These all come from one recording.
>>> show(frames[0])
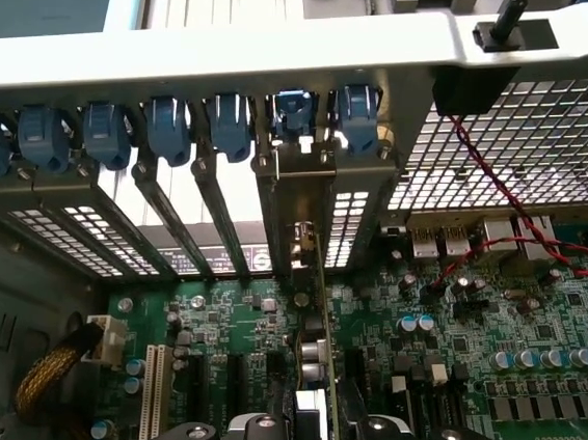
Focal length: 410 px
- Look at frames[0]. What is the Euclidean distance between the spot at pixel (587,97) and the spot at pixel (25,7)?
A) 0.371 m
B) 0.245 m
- A) 0.371 m
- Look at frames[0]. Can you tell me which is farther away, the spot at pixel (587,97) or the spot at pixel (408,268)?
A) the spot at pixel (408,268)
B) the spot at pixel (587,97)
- A) the spot at pixel (408,268)
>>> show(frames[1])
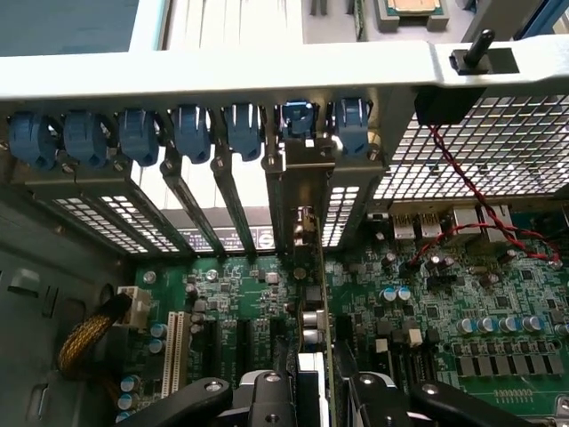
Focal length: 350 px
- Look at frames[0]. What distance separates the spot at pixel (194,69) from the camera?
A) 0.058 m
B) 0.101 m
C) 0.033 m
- B) 0.101 m
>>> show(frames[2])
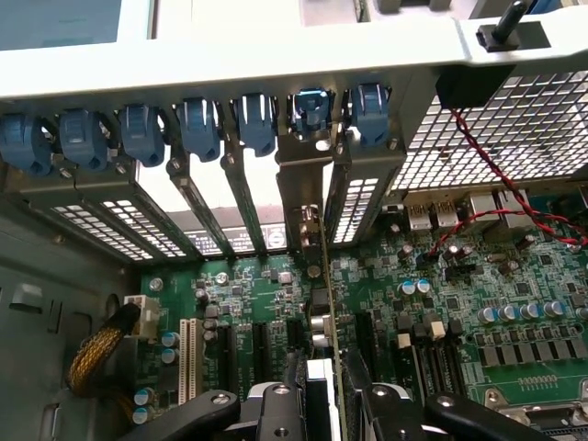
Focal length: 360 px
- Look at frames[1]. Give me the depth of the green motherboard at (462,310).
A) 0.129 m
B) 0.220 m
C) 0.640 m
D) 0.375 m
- B) 0.220 m
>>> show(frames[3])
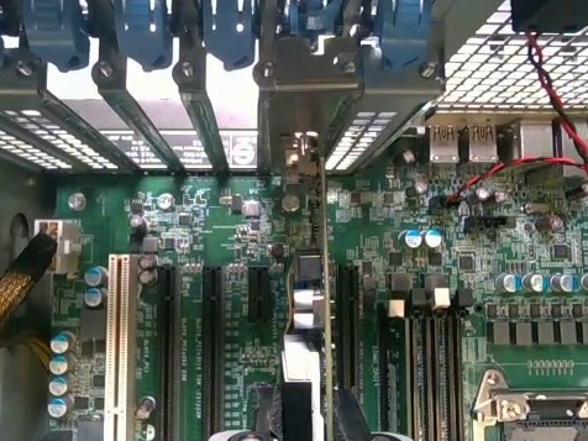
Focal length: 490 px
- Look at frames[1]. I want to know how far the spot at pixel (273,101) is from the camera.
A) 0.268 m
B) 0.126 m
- B) 0.126 m
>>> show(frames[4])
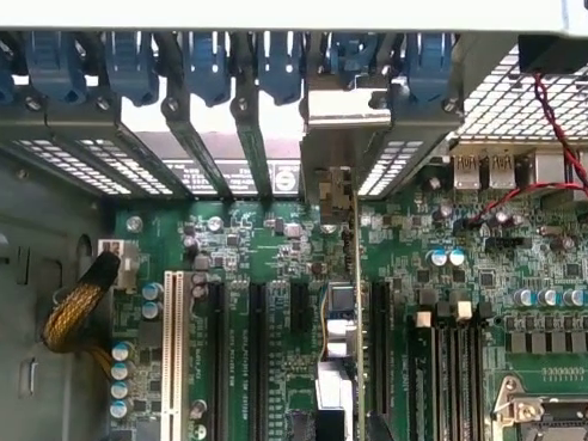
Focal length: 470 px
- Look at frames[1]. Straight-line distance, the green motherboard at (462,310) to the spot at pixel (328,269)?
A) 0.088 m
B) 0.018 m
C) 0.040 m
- A) 0.088 m
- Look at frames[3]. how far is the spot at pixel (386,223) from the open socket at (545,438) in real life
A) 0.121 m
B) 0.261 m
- A) 0.121 m
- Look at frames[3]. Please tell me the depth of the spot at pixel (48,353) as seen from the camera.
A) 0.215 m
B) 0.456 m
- A) 0.215 m
